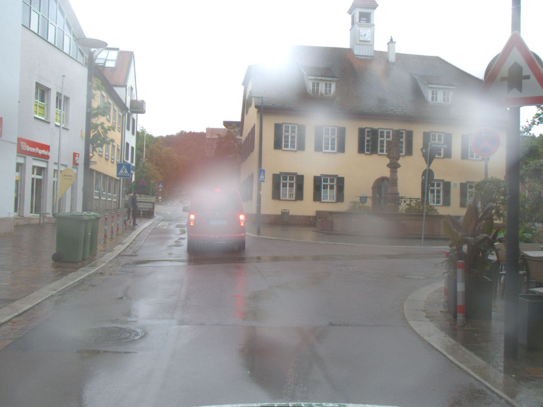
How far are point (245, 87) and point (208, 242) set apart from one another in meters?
29.0

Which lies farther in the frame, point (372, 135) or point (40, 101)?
point (372, 135)

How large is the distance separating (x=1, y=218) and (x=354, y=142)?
22405 millimetres

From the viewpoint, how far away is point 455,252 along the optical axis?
7744 millimetres

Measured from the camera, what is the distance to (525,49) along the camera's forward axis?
5236 millimetres

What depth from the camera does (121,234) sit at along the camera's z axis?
21.6 meters

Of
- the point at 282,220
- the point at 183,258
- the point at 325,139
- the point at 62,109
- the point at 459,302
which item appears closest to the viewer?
the point at 459,302

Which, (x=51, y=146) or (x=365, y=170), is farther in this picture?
(x=365, y=170)

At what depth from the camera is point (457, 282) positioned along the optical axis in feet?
21.9

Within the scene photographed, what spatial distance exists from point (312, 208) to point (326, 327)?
2829 cm

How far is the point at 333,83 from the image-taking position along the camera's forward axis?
120ft

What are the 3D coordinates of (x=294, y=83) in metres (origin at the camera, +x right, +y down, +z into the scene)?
(1.59, -7.78, 37.17)

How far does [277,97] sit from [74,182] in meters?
14.1

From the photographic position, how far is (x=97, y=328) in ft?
21.0

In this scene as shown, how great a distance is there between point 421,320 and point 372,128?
97.5 ft

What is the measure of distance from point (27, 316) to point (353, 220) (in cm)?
1928

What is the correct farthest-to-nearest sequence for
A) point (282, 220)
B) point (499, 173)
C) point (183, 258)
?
point (499, 173)
point (282, 220)
point (183, 258)

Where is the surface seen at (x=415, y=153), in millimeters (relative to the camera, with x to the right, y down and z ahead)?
(9478, -3160, 36068)

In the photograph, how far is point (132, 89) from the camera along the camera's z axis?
205 feet

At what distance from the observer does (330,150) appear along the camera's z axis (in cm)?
3540

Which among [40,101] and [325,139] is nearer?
[40,101]

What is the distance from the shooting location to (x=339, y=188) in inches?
1392

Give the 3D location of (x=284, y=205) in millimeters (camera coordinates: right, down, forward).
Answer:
(859, 81, 34825)
